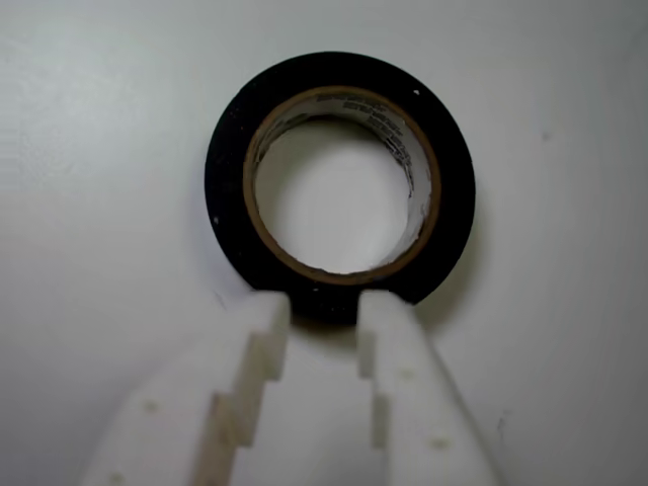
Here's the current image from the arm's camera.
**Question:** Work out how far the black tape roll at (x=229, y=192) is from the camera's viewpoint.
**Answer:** 15.8 centimetres

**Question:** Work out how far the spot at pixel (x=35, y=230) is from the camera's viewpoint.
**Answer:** 16.7 centimetres

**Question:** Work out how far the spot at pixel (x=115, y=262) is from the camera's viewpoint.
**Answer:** 16.8 centimetres

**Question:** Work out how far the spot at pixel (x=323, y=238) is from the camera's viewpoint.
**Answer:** 18.9 centimetres

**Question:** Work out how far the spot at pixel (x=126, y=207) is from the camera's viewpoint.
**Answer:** 17.3 centimetres

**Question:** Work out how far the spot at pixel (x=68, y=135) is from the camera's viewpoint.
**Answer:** 17.6 centimetres

